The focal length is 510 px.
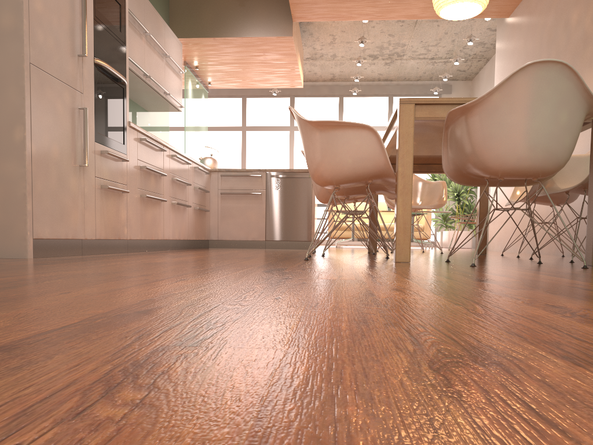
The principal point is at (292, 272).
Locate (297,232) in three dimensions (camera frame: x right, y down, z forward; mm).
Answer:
(58, -444, 5749)

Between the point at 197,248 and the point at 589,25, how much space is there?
3976 millimetres

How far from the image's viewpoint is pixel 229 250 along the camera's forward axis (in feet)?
16.2

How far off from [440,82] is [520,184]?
781 centimetres

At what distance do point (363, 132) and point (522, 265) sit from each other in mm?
1019

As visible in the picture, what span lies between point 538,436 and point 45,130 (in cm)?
269

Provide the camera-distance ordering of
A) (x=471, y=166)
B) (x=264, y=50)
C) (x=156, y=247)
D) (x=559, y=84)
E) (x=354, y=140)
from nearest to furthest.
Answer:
(x=559, y=84), (x=471, y=166), (x=354, y=140), (x=156, y=247), (x=264, y=50)

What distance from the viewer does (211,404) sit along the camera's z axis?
0.33m

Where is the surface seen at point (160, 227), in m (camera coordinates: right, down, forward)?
(-1.08, -0.36, 4.16)

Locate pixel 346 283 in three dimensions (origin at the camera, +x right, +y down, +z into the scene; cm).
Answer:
(13, 3, 126)

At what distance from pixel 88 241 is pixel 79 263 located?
1057 millimetres

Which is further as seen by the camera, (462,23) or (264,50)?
(462,23)

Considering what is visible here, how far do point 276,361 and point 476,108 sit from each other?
7.12 feet

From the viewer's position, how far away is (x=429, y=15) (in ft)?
20.0

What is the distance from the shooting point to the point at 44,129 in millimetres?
2480

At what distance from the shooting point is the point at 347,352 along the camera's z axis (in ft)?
1.58

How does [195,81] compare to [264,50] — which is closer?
[264,50]

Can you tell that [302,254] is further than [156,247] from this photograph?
No

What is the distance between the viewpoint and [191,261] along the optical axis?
2.40 meters

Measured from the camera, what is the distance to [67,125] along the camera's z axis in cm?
269

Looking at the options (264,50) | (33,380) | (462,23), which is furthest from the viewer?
(462,23)

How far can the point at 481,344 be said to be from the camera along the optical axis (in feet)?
1.74

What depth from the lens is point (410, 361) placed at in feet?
1.47
